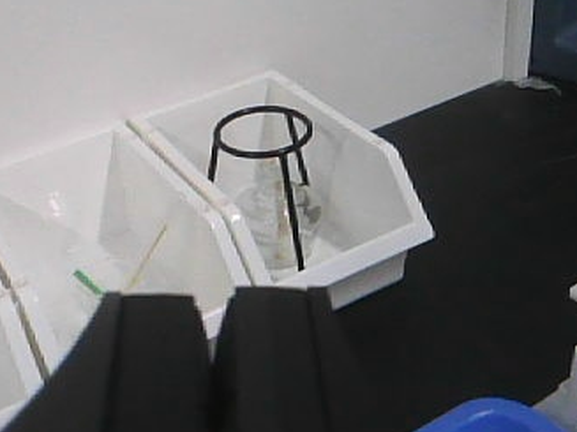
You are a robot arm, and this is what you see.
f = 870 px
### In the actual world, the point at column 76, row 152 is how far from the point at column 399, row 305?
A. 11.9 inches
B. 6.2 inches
A.

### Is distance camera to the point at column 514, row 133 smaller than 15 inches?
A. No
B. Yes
A.

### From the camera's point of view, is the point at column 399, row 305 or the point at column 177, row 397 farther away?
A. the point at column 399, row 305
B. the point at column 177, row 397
A.

